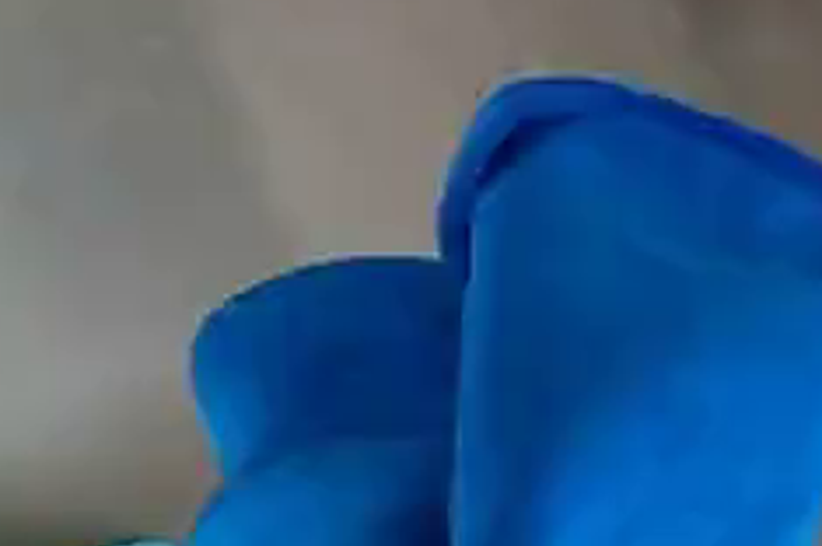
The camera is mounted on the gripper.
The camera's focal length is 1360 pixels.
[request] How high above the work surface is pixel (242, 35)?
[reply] about 0 millimetres
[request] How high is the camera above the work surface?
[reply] about 448 millimetres
